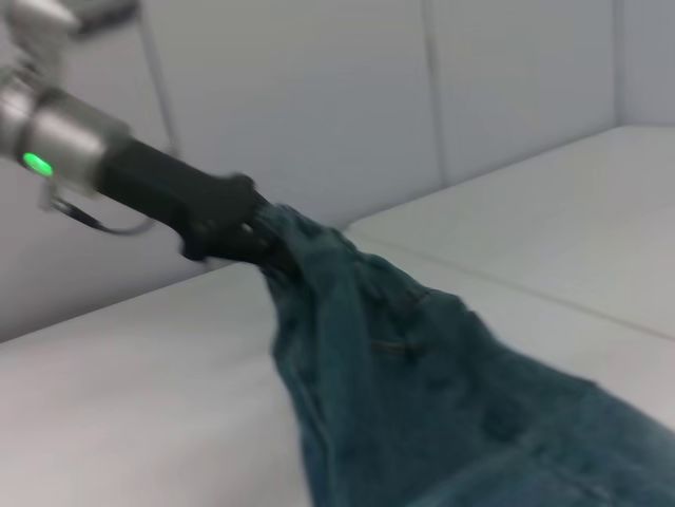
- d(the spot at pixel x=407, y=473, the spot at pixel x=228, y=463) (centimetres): 12.0
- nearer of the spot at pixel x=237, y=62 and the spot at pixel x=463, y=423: spot at pixel x=463, y=423
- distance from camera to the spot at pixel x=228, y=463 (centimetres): 41.1
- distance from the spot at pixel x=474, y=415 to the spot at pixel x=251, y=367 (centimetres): 20.5
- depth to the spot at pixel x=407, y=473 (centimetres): 36.5
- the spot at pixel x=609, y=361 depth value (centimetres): 43.8
